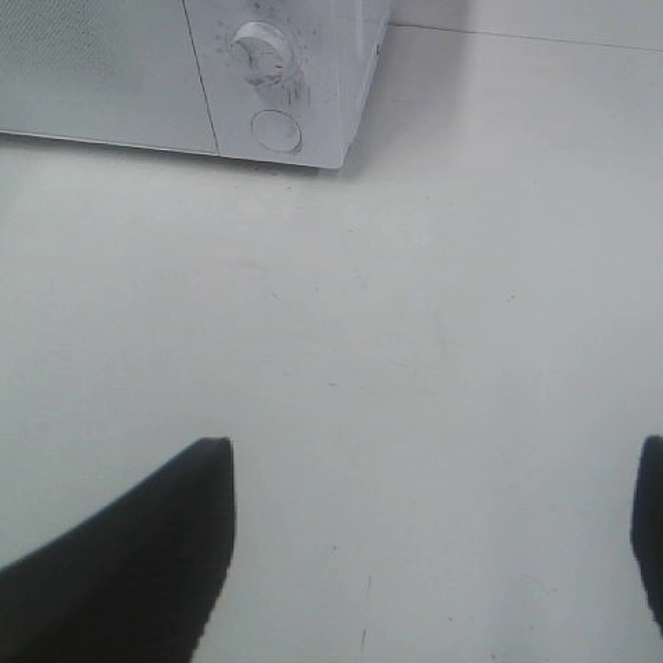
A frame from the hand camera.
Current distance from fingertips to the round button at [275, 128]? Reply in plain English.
Distance is 16.5in.
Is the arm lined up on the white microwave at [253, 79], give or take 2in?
No.
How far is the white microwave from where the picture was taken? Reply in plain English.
17.5in.
